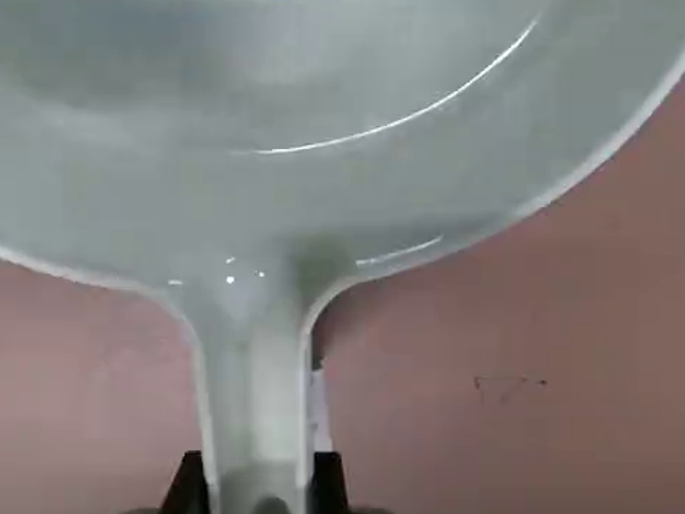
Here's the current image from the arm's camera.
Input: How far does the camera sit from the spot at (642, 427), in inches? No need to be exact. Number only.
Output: 10
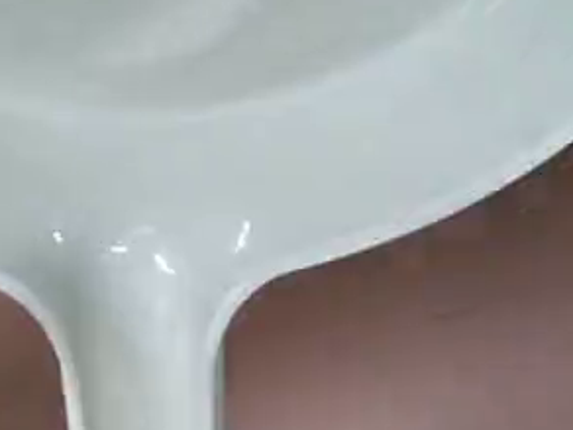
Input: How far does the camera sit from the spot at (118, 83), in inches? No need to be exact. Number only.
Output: 7
